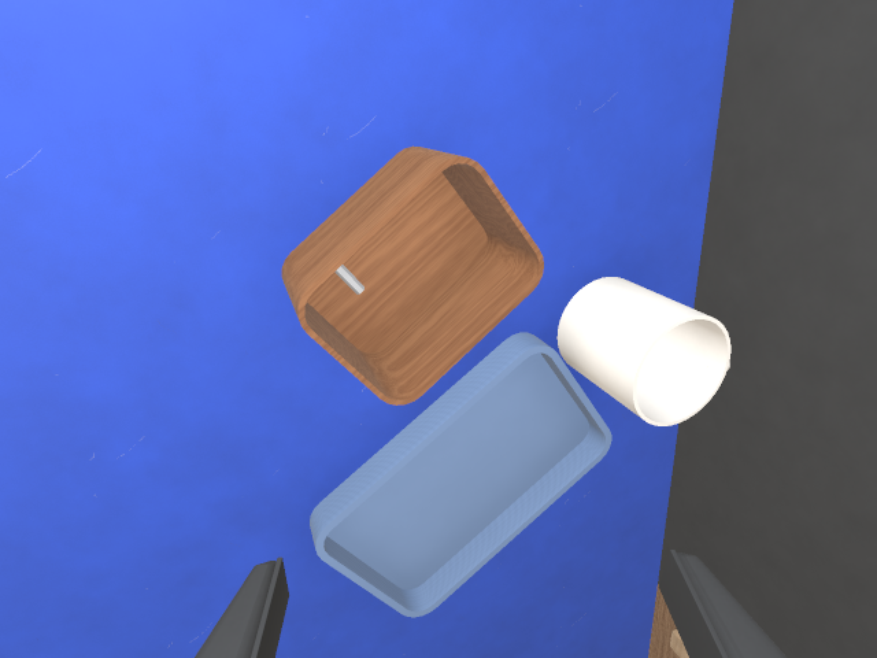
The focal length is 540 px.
Is the tray located at 462,479 less than 70 centimetres away from the gripper tips or not?
(a) No (b) Yes
b
Is the bin located at 413,272 further left than the gripper is?
(a) No (b) Yes
b
Point 307,601 is the target. How far do I shift sideways and vertically to align?
(a) 11.3 centimetres left and 35.0 centimetres down (b) 11.3 centimetres left and 35.0 centimetres up (c) 11.3 centimetres right and 35.0 centimetres up (d) 11.3 centimetres right and 35.0 centimetres down
a
Give the distance from the end effector fingertips to the mug.
(a) 32.7 centimetres (b) 50.7 centimetres (c) 21.1 centimetres
a
